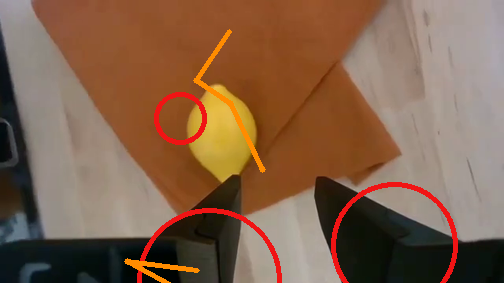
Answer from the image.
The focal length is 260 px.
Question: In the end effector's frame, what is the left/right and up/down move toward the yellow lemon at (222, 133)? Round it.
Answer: left: 3 cm, up: 1 cm

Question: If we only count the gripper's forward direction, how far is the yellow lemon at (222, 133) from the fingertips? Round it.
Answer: 5 cm

